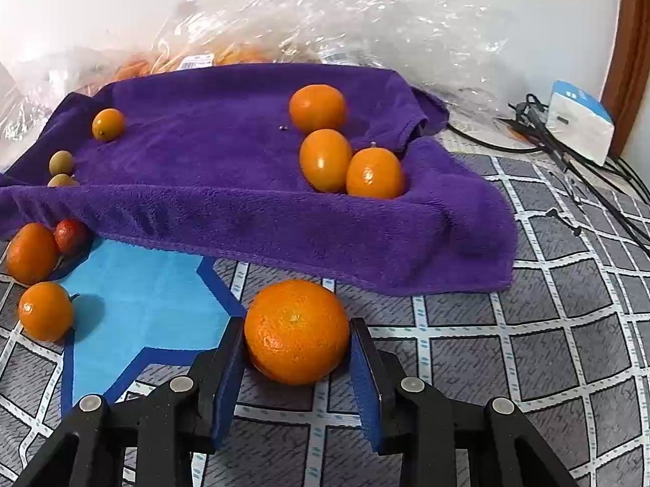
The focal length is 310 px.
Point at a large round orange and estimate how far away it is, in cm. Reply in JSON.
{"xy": [297, 331], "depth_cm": 10.0}
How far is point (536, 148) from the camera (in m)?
0.224
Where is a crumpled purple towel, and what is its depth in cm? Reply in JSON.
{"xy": [240, 167], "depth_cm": 19.9}
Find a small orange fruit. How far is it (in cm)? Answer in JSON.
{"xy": [108, 124], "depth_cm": 22.9}
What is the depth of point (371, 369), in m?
0.084
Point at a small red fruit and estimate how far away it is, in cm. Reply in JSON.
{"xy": [70, 234], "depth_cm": 15.0}
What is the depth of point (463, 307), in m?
0.129
